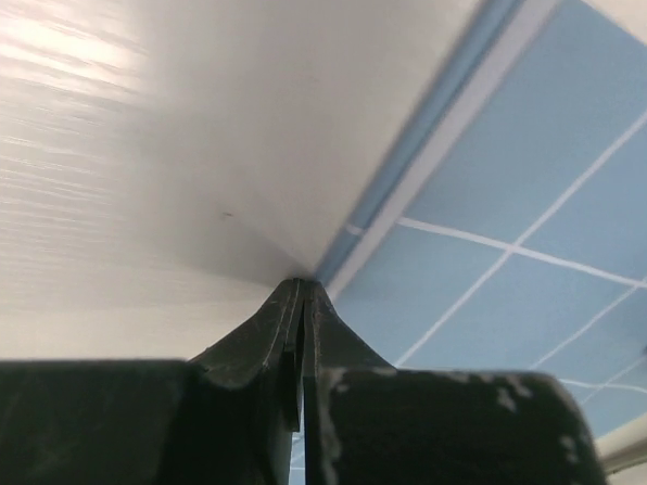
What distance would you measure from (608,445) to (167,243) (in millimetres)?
442

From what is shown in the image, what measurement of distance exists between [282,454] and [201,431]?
49mm

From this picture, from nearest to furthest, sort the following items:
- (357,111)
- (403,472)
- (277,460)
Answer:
1. (403,472)
2. (277,460)
3. (357,111)

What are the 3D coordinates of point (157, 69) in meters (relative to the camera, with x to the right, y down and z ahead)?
(-0.035, -0.037, 0.089)

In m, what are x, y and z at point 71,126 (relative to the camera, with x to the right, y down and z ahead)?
(-0.057, -0.026, 0.094)

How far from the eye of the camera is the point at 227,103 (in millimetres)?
97

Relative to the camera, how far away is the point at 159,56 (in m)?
0.09

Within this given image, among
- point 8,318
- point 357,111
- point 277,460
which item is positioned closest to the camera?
point 277,460

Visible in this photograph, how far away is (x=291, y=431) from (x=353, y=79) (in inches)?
3.24

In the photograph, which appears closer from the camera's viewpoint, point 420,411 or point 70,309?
point 420,411

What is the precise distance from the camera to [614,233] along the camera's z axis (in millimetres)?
144

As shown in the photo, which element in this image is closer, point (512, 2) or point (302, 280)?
point (512, 2)

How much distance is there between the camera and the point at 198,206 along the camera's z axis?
117 mm

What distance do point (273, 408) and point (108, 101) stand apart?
0.07 metres

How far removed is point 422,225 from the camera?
0.413 feet

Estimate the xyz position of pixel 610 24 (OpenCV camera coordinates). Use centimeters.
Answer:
(6.2, -4.7, 9.1)

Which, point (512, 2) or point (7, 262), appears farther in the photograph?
point (7, 262)

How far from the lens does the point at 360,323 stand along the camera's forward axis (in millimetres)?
161

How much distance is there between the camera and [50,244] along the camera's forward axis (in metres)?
0.12

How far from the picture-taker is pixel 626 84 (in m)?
0.10

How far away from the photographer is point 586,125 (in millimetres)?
108

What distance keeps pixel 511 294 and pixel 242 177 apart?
10.7cm
